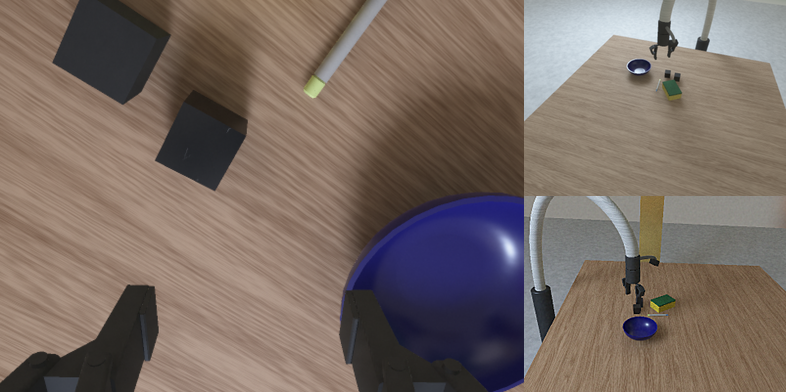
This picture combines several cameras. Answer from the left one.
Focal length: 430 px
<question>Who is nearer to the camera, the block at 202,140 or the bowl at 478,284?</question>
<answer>The block, by the look of it.</answer>
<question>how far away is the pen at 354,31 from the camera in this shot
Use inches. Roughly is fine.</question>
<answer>8 in.</answer>
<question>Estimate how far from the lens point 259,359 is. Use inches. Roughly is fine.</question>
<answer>Around 11 in.</answer>
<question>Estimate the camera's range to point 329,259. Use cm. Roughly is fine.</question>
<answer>About 26 cm.</answer>
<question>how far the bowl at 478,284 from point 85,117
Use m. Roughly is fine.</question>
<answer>About 0.25 m, straight-line.</answer>
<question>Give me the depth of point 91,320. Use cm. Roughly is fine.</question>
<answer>About 28 cm.</answer>
